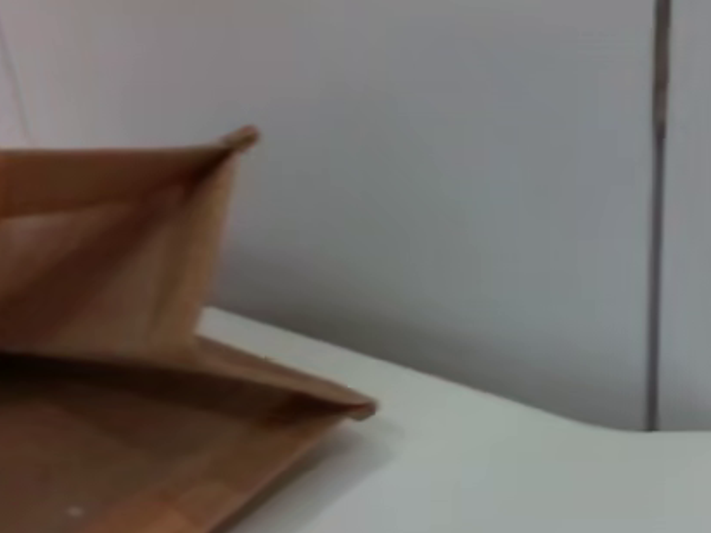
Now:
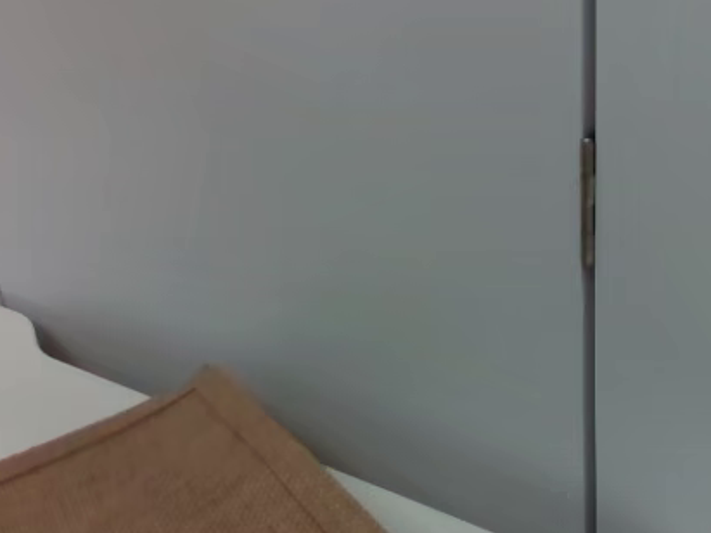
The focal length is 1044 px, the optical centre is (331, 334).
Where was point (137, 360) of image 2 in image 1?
hidden
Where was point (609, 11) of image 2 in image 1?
out of view
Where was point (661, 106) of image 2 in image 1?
out of view
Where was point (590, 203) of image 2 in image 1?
[661, 63]
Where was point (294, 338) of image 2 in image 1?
[350, 243]
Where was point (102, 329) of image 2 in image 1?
hidden
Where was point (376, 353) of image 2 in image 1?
[432, 251]
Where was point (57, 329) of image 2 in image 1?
hidden
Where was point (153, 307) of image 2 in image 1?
hidden
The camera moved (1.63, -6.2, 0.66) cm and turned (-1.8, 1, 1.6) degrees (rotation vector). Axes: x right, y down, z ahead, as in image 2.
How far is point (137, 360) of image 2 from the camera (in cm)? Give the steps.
In image 1: hidden, so can't triangulate
Depth ≈ 60.3 cm
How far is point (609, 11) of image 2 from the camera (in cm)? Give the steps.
In image 1: out of view, so can't triangulate
Depth ≈ 30.6 cm
